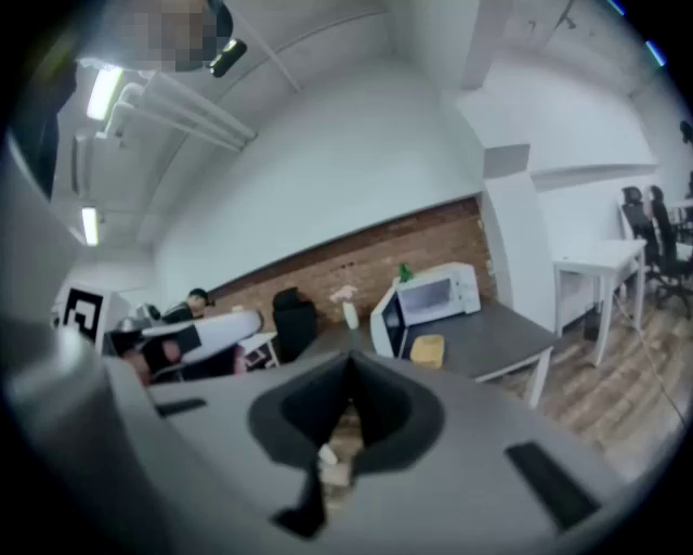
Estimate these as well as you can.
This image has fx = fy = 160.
Q1. is pixel column 290, row 338 closer than 3000 millimetres to the camera
Format: JSON
A1. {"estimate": true}

Q2. What is the depth value of pixel column 276, row 274 in mm? Format: JSON
A2. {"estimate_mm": 1509}

Q3. Quick one: depth of pixel column 496, row 288 in mm? Format: JSON
A3. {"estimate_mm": 989}

Q4. How far into the scene is pixel column 405, row 249, counting from the camera in mm? Format: JSON
A4. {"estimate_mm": 1158}

Q5. What's the camera depth reading for pixel column 388, row 204 in mm? Format: JSON
A5. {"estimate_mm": 1029}

